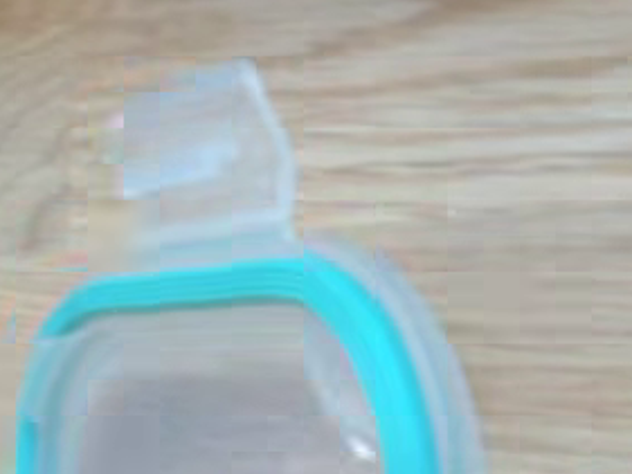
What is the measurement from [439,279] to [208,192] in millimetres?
51

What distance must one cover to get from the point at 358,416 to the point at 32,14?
0.383 ft

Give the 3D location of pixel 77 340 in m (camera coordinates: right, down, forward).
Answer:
(-0.048, 0.021, 0.271)

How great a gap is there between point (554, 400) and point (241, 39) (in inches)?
3.67

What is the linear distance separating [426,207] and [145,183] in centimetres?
6.0

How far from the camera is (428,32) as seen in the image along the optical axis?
0.833 feet

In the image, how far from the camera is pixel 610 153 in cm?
23.8

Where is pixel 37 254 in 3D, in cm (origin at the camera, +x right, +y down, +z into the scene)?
(-5.9, 0.4, 28.0)

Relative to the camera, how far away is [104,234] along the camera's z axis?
27.4cm

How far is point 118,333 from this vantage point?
267 millimetres

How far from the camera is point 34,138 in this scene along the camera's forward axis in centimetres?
28.5

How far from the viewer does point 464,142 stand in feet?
0.812

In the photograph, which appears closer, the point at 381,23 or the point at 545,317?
the point at 545,317

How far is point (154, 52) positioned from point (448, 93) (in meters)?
0.065

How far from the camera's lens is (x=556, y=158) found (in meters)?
0.241

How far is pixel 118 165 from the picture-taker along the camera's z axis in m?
0.276

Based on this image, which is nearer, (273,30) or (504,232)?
(504,232)

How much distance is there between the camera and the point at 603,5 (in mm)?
242

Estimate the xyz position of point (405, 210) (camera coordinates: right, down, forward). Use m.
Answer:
(0.016, -0.005, 0.250)

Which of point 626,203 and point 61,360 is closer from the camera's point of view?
point 626,203

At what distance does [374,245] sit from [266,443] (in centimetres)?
4.2
